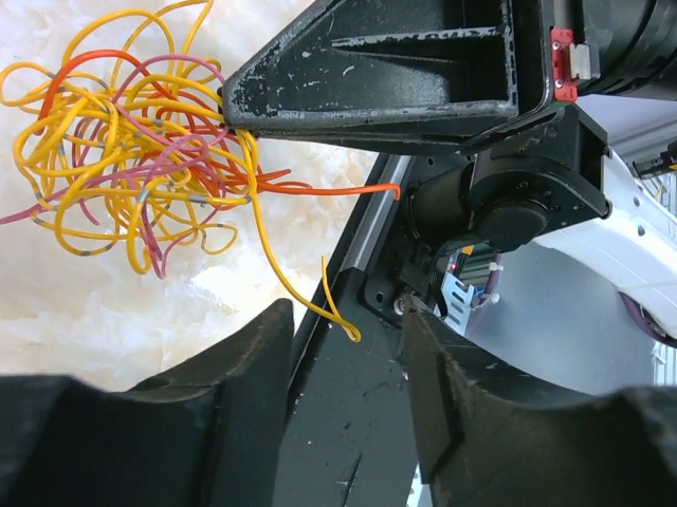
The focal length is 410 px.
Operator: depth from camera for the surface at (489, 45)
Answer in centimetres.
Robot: 12 centimetres
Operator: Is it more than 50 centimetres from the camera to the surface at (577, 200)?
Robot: no
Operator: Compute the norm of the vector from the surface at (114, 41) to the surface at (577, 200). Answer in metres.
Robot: 0.29 metres
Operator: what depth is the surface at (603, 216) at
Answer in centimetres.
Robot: 25 centimetres
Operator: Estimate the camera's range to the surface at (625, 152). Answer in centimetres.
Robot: 57 centimetres
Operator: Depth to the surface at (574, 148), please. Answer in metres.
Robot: 0.24 metres
